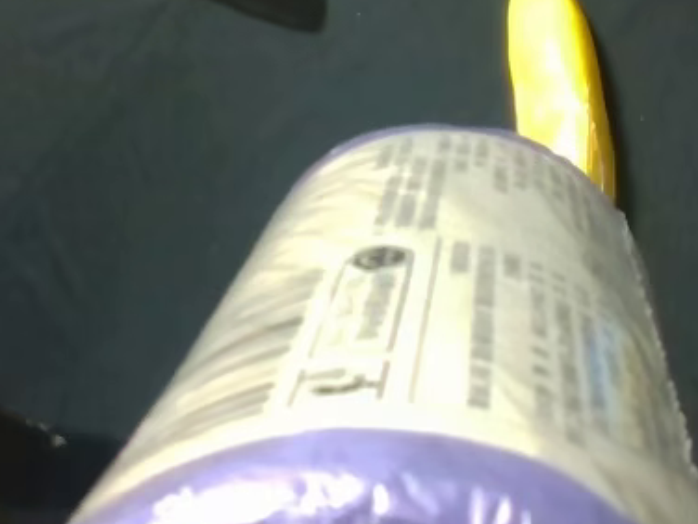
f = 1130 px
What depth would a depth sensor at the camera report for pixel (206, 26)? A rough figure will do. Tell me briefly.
Approximately 20 inches.
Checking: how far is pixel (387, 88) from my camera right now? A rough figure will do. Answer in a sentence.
Its depth is about 18 inches.
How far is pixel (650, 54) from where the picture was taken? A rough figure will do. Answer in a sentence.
It's about 16 inches away.
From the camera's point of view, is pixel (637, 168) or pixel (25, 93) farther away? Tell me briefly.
Farther: pixel (25, 93)
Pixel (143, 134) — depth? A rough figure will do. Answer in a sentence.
It's roughly 20 inches from the lens.
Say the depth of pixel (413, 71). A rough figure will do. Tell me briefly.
Maybe 17 inches.
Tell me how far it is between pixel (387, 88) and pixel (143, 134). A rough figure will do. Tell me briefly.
Looks like 5 inches.
